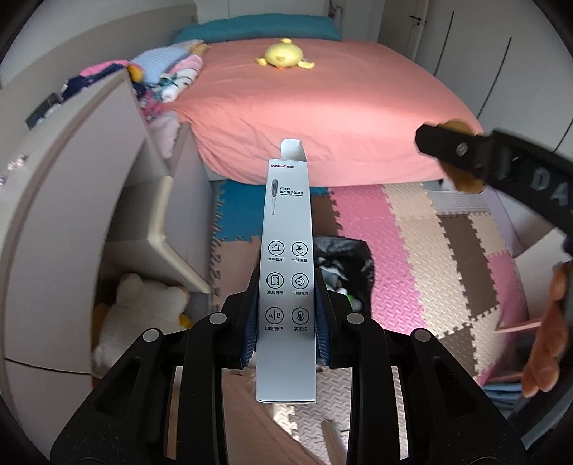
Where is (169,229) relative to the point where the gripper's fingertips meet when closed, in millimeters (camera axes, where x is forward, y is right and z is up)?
(363, -290, 34)

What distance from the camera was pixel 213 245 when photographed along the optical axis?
2.877 ft

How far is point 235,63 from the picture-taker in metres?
0.856

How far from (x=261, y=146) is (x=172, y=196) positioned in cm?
39.0

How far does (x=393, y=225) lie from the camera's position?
0.925 metres

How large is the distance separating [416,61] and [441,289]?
2.445m

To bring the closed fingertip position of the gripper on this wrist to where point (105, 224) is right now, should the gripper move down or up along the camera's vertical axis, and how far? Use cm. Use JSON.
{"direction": "up", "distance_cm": 4.3}

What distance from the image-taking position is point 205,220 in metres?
0.821

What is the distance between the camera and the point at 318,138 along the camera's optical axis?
2.514ft

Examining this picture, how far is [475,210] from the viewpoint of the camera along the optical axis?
99.9cm

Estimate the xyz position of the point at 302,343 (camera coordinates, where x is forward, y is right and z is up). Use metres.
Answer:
(0.087, 0.007, -0.049)

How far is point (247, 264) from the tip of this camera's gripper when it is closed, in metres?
0.733

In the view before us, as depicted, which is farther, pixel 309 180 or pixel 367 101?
pixel 309 180

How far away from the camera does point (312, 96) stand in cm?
67.5

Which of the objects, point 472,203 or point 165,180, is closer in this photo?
point 165,180

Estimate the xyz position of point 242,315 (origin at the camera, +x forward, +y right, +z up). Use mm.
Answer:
(79, -17, -33)

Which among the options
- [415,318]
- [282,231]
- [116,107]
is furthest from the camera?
[415,318]

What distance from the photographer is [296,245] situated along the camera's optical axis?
0.359 feet

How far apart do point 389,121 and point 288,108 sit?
39.3 cm

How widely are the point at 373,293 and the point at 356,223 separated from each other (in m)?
0.313

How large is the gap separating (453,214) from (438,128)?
4.002 ft

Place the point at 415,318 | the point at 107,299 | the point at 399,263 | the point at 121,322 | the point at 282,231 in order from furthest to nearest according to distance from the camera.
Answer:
1. the point at 399,263
2. the point at 415,318
3. the point at 107,299
4. the point at 121,322
5. the point at 282,231

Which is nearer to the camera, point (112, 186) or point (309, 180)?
point (112, 186)

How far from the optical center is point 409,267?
2.693 feet

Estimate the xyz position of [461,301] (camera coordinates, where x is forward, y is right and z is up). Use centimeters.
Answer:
(72.7, 77.9, -32.2)

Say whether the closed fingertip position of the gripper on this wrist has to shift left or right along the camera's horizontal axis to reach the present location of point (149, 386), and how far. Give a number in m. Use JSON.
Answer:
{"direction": "left", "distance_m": 0.039}

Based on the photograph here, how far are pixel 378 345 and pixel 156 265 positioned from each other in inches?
23.99
